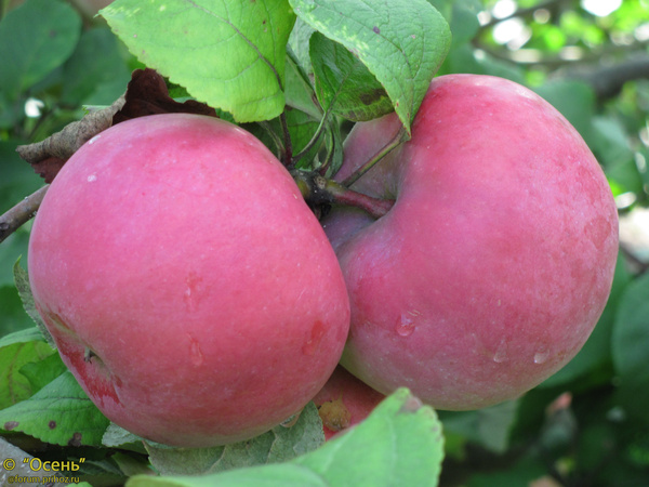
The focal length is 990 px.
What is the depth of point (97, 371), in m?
0.234
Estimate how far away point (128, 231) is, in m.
0.213
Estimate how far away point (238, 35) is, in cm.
23.1
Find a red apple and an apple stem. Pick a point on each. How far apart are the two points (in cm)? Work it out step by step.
Red apple: pixel (473, 247), depth ≈ 22.8 cm
Apple stem: pixel (336, 194), depth ≈ 25.5 cm
Offset across the image ≈ 3.4 cm
Depth offset = 25.5 − 22.8 = 2.7 cm
Straight-line distance = √(offset across the image² + depth offset²) = √(3.4² + 2.7²) = 4.3 cm
